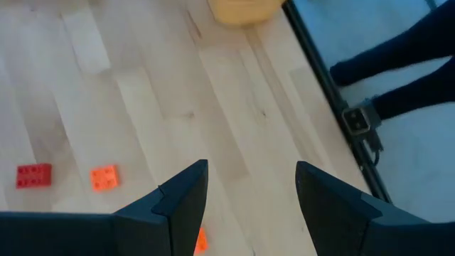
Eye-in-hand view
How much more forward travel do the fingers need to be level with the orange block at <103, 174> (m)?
0.186 m
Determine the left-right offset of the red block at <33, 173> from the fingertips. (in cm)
27.8 cm left
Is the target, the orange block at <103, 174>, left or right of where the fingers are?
Left
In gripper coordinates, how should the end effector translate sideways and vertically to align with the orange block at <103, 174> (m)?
0.190 m left, then 0.114 m down
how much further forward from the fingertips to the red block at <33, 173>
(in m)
0.174 m
